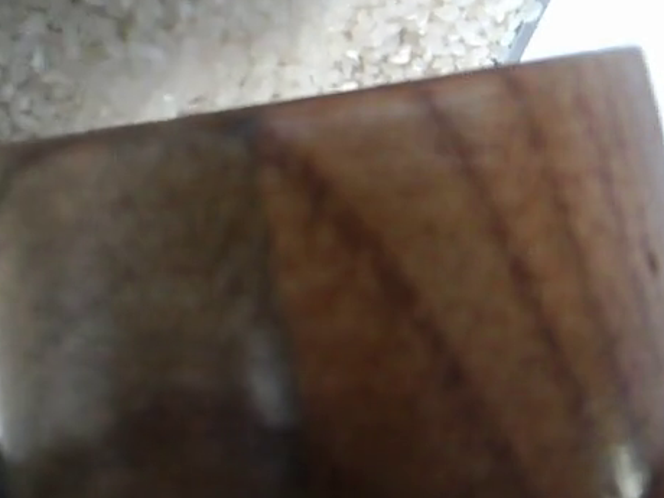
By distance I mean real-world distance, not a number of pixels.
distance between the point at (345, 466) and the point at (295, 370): 1cm.
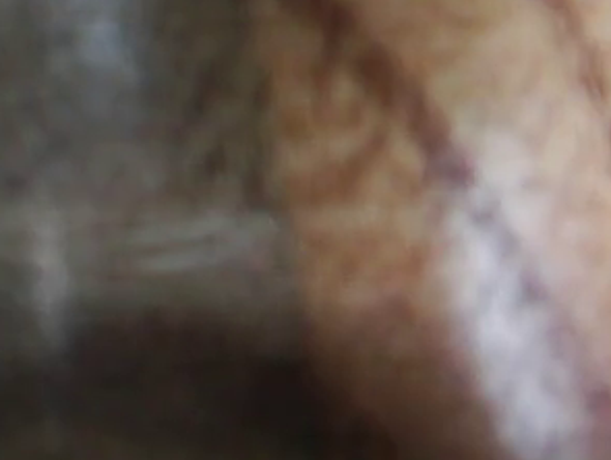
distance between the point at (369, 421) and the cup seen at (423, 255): 1cm.
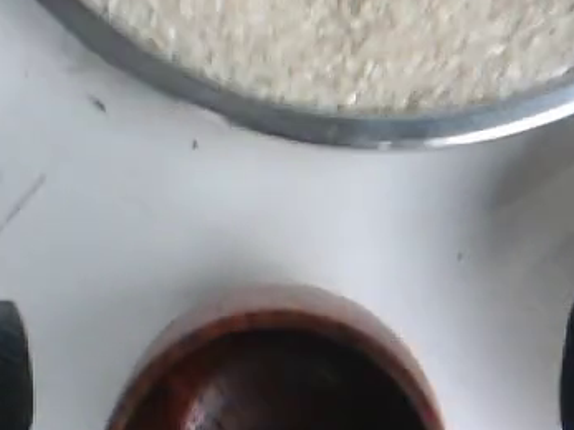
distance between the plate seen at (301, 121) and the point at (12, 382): 10cm.
